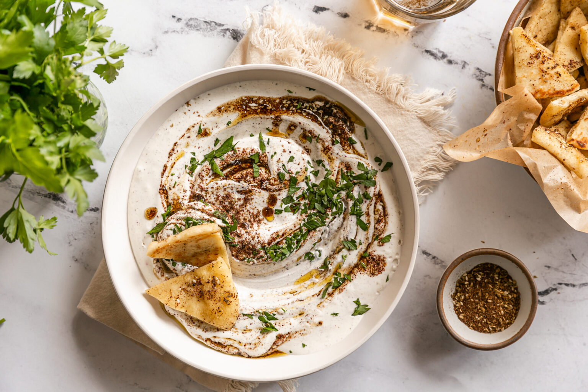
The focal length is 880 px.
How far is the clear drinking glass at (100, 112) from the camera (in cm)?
67.3
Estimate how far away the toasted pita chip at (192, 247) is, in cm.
67.2
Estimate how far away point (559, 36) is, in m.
0.68
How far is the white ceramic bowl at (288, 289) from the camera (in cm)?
68.2
